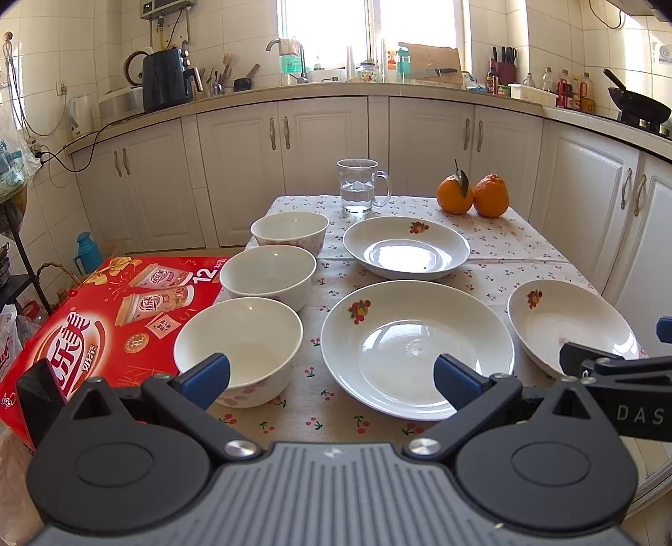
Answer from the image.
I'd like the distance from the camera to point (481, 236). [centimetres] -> Its depth is about 52.5 centimetres.
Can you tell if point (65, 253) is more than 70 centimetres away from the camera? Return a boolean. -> true
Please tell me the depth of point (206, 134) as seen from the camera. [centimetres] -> Approximately 120.5 centimetres.
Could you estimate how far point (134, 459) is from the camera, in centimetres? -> Estimated at 4.6 centimetres.
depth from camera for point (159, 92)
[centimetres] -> Roughly 108.0 centimetres.
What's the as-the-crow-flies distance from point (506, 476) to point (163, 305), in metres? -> Roughly 0.475 metres.
